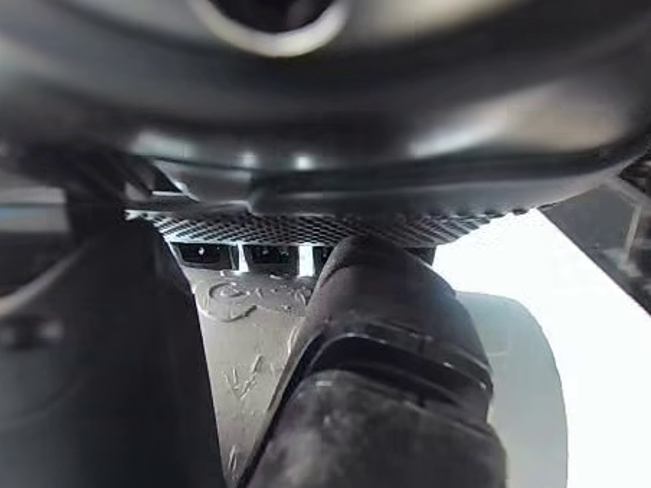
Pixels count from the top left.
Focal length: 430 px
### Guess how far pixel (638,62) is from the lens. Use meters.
0.052 meters.

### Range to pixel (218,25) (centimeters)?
4.5 centimeters.

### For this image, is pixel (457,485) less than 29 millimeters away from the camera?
No.

